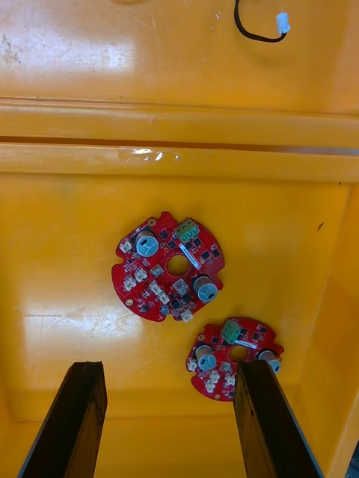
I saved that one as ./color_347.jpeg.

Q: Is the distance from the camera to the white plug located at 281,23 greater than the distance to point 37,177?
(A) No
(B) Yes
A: (A) No
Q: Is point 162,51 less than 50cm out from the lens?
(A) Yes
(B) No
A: (A) Yes
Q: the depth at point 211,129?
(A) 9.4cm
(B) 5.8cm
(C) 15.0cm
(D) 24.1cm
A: (C) 15.0cm
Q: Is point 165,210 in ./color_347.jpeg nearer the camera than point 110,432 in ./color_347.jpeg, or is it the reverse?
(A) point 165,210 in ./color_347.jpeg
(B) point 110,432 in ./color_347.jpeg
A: (A) point 165,210 in ./color_347.jpeg
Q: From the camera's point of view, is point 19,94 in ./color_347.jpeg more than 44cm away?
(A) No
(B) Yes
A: (A) No
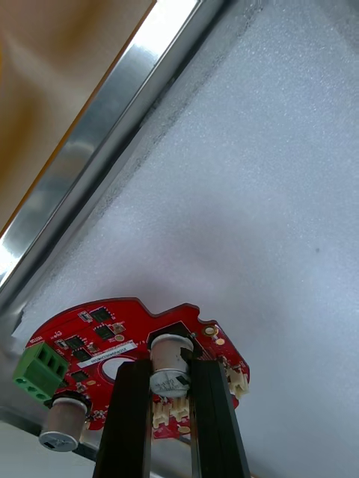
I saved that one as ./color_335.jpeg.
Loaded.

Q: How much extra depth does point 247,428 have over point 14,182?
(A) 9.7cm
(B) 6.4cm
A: (B) 6.4cm
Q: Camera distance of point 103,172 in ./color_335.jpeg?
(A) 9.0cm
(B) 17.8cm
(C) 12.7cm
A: (C) 12.7cm
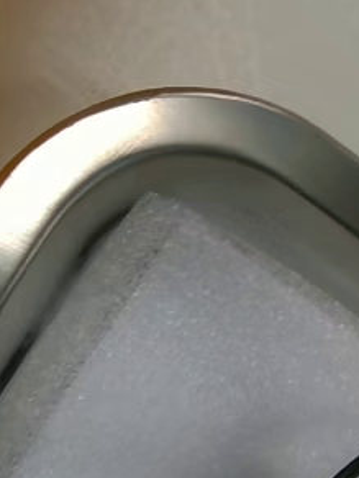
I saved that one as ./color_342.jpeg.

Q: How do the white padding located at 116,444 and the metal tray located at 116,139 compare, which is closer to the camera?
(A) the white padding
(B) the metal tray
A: (B) the metal tray
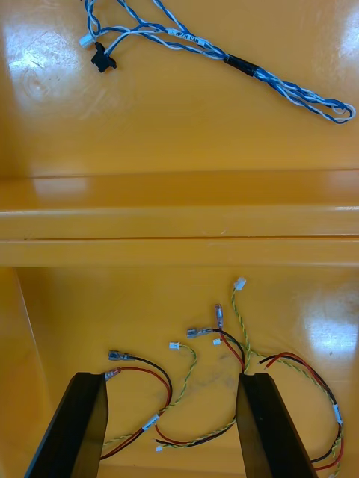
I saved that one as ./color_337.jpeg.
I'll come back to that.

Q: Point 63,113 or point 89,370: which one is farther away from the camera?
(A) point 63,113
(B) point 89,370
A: (B) point 89,370
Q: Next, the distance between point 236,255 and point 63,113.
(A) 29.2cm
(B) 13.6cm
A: (B) 13.6cm
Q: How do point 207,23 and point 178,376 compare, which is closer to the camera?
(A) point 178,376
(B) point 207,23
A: (B) point 207,23
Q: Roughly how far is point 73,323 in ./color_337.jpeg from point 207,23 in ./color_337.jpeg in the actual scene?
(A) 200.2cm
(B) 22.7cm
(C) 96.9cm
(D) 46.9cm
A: (B) 22.7cm
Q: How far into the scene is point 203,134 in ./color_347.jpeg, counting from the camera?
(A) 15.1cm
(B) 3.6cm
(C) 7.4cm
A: (A) 15.1cm
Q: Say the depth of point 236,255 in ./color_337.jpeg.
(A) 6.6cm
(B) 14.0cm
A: (B) 14.0cm
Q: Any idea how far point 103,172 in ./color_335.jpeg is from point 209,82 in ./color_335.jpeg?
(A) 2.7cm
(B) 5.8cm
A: (B) 5.8cm
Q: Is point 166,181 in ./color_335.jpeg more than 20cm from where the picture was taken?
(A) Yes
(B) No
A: (B) No
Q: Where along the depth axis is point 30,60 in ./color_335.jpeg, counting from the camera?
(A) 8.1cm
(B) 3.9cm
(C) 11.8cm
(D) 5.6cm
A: (C) 11.8cm
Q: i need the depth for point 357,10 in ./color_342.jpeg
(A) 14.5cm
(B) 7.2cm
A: (A) 14.5cm
